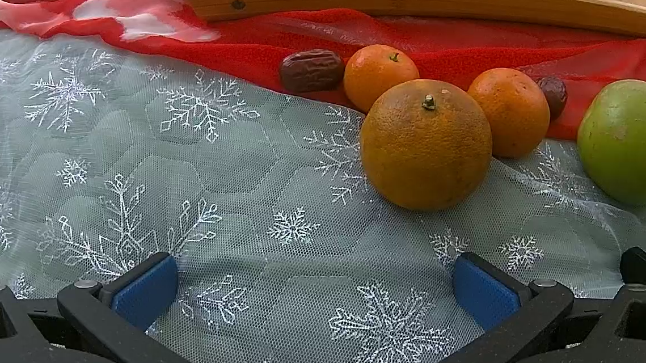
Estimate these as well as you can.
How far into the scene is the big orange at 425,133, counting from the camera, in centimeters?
14.0 cm.
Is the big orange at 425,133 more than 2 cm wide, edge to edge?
Yep.
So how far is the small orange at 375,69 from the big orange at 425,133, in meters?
0.050 m.
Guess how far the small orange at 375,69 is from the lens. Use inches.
7.0 in.
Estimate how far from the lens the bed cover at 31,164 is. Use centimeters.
16.9 cm.
